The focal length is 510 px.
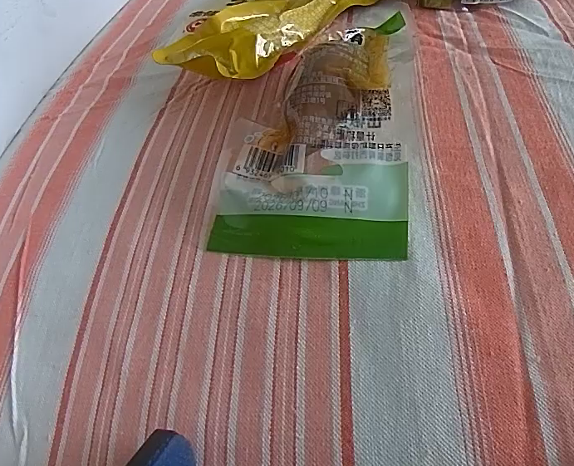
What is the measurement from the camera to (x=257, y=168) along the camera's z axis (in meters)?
0.163

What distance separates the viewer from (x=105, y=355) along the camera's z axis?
0.463 ft

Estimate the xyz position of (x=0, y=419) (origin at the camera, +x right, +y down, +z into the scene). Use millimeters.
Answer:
(-92, 52, 134)

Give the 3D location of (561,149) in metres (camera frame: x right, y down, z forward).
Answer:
(0.096, -0.032, 0.163)

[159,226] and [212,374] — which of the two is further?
[159,226]

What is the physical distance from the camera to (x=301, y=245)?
0.503ft

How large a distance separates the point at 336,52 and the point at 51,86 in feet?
0.618

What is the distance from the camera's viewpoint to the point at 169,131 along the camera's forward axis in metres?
0.210

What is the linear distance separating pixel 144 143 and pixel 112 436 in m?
0.123

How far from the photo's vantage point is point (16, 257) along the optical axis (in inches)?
7.08

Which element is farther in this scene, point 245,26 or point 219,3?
point 219,3

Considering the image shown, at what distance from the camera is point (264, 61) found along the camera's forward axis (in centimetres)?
21.2

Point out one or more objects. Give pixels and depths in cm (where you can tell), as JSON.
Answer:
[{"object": "yellow bag", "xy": [277, 17], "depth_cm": 22.1}, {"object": "green-edged clear packet", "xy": [319, 158]}]

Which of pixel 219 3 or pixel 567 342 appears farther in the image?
pixel 219 3

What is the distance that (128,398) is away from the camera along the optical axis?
0.428 ft

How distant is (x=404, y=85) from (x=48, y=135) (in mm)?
171

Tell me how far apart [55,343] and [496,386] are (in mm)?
129

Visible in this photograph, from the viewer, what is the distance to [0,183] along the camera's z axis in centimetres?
21.8
